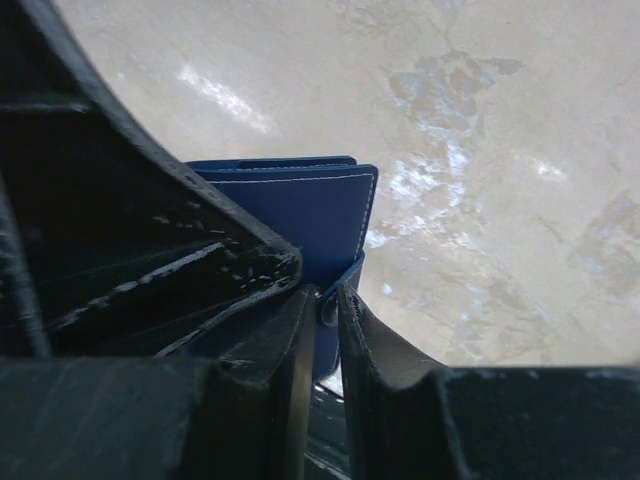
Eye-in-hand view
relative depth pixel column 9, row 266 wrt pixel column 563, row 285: -29.9 centimeters
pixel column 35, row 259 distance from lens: 7.6 centimeters
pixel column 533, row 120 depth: 34.5 centimeters
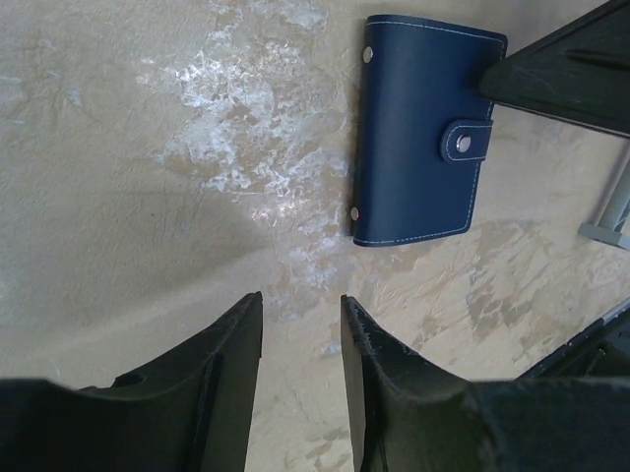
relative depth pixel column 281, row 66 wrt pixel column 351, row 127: -2.6 centimeters
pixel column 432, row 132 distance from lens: 18.5 centimeters
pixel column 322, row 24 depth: 15.9 centimeters
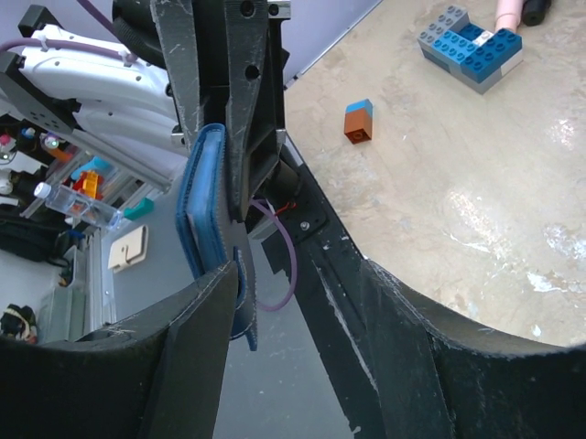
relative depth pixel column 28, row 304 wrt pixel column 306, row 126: 172.6 centimeters
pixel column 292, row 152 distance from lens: 63.4 centimeters
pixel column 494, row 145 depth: 43.5 centimeters
